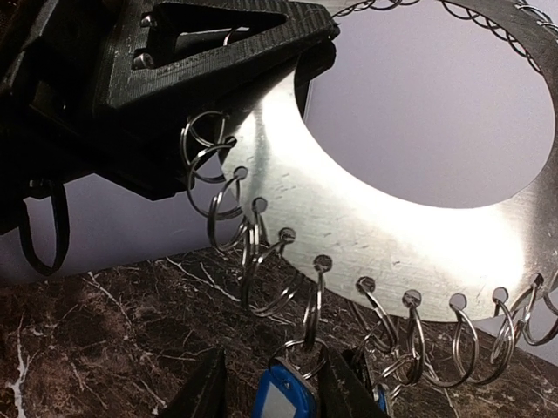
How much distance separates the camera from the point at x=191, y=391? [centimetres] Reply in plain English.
The camera is separated from the point at x=191, y=391 by 6.6 centimetres.
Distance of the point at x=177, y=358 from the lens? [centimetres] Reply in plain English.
The distance from the camera to the point at x=177, y=358 is 33.4 centimetres.
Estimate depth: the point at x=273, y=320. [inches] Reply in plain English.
Seen from the camera, the point at x=273, y=320 lies at a depth of 17.5 inches.
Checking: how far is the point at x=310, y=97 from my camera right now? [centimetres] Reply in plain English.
Relative to the camera, the point at x=310, y=97 sits at a depth of 75.6 centimetres.
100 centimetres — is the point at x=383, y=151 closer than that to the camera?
yes
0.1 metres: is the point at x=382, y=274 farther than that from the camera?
no
